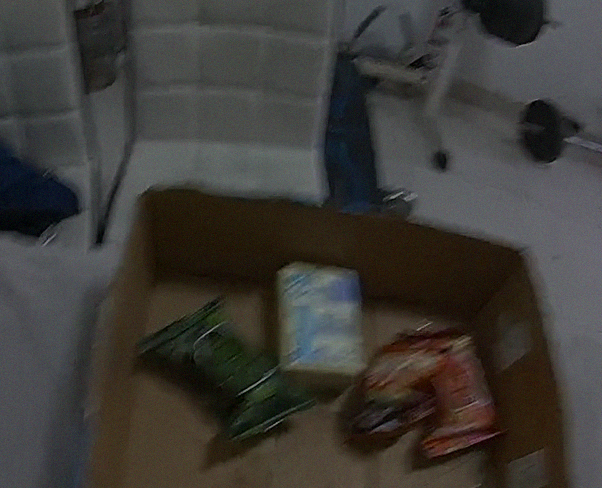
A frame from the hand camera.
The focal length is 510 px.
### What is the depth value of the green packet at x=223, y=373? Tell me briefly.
It's about 14.5 inches away.

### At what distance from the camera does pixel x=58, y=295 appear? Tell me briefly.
Roughly 16.5 inches from the viewpoint.

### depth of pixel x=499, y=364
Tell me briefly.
Roughly 17.4 inches.

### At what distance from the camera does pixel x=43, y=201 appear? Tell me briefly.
Roughly 33.1 inches from the viewpoint.

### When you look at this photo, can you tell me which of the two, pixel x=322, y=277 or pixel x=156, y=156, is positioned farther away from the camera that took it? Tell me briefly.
I'd go with pixel x=156, y=156.

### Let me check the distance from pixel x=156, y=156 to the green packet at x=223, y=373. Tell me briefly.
It's about 29.7 inches.

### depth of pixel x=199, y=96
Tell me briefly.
Looks like 39.9 inches.

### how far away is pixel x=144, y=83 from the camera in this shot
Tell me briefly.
Roughly 38.1 inches.

